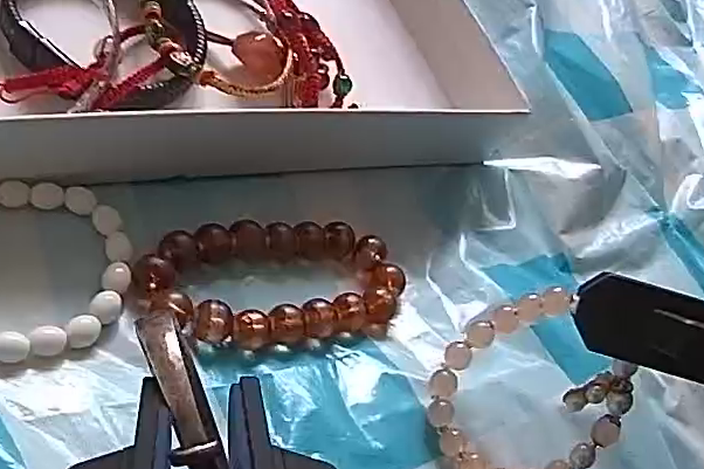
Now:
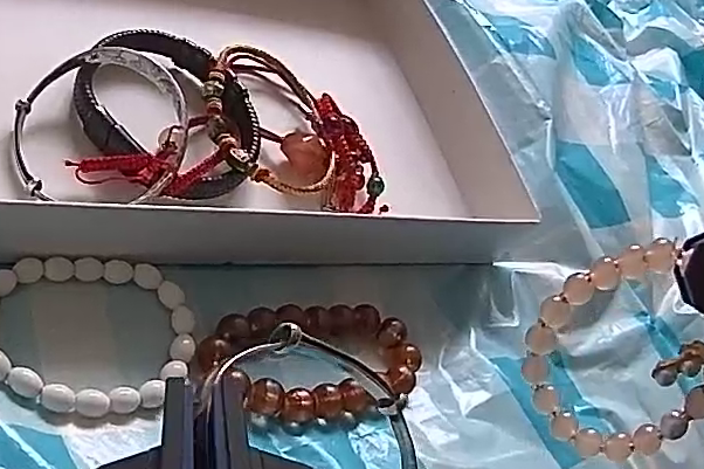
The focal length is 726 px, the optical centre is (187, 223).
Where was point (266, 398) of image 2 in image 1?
[210, 322]
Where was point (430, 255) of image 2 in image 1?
[409, 156]
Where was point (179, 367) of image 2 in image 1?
[111, 297]
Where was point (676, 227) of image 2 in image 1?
[683, 118]
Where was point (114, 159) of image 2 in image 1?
[40, 75]
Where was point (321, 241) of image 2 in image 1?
[280, 144]
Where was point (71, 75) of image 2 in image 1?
out of view
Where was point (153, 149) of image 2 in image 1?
[86, 62]
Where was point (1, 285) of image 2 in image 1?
out of view
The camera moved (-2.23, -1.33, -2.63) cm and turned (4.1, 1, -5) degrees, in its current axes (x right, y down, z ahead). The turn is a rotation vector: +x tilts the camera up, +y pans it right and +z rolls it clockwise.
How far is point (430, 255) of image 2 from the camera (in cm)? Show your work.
In image 1: (409, 156)
Lens distortion: too large to triangulate
Estimated depth ≈ 29.6 cm
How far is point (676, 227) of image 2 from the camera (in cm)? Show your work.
In image 1: (683, 118)
Lens distortion: too large to triangulate
Estimated depth ≈ 38.0 cm
